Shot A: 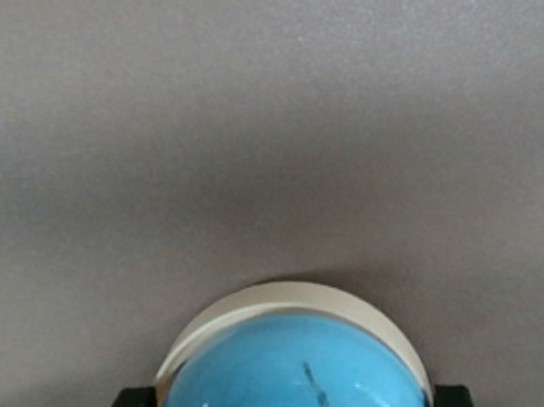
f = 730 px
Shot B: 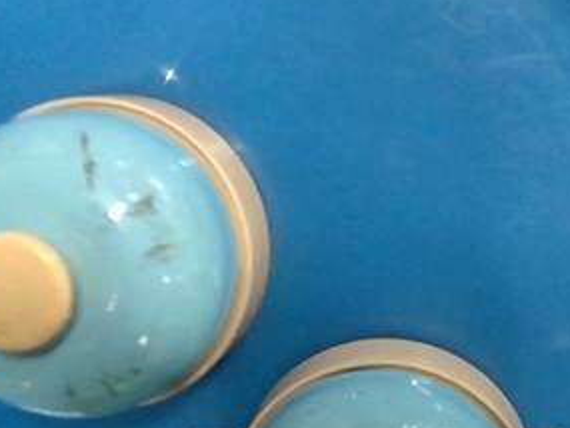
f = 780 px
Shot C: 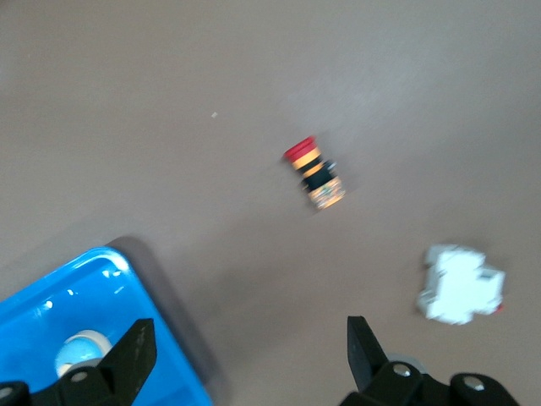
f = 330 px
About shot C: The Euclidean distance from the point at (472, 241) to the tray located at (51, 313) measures 54.2 cm.
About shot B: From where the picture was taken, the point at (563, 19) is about 15.1 cm away.
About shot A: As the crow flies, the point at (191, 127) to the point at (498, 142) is 6.8 cm.
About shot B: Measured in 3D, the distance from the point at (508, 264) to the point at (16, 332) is 9.5 cm.
